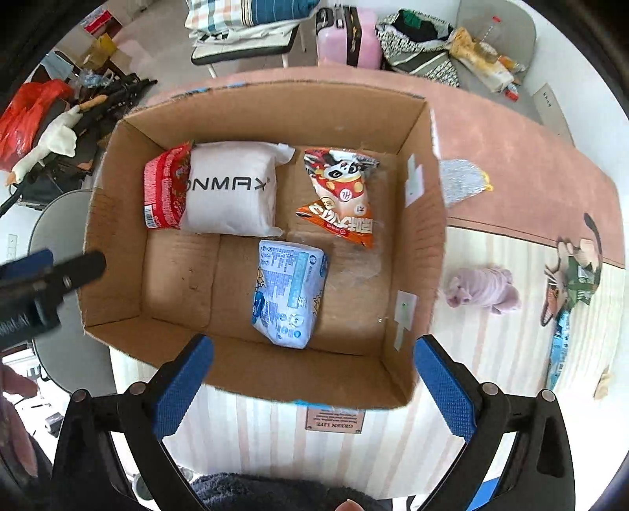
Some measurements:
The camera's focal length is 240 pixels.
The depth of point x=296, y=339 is 221 millimetres.
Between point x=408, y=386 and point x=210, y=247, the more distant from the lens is point x=210, y=247.
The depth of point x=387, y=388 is 175 millimetres.
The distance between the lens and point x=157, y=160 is 230 millimetres.
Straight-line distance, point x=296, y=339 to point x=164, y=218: 202 millimetres.
